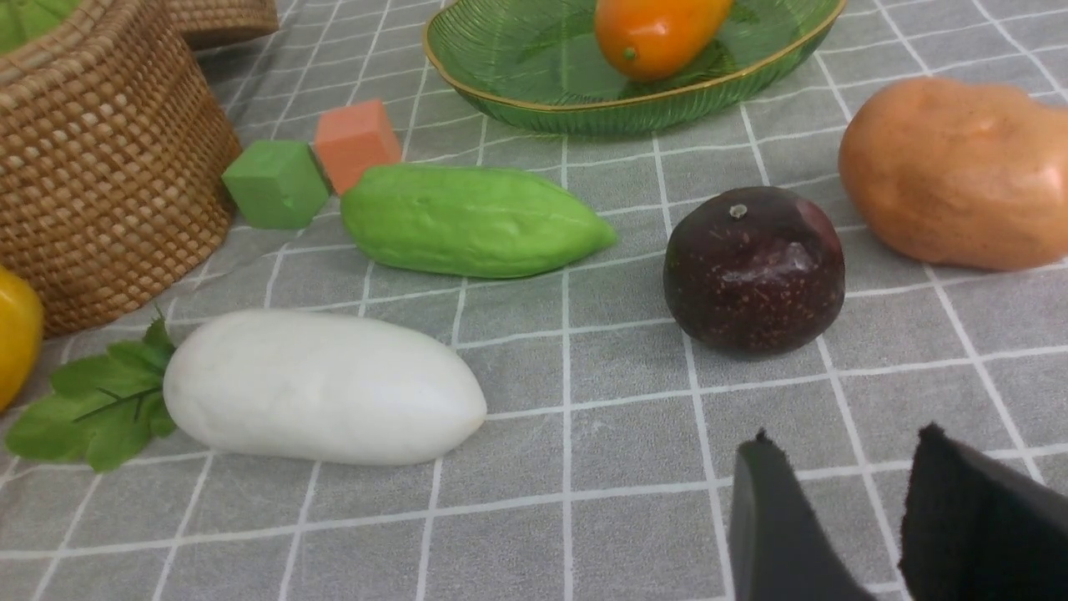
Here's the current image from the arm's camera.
### If this photo were flipped top-to-bottom, which side of the dark fruit near x=754, y=261 would the potato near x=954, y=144 be on: left or right?
right

### If the camera had to face the potato squarely, which way would it rotate, right or left?
right

### Horizontally in the camera view, the space between the dark fruit near x=754, y=261 and the orange cube near x=357, y=144 lies on which side of the orange cube near x=357, y=144, left or right?
right

### To focus on the orange cube near x=357, y=144 instead of the potato, should a photographer set the lens farther or nearer?
farther

### If someone blew on the orange cube near x=357, y=144 from the side facing away from the middle of the photo, which way would it drift in the image, left or right?
right

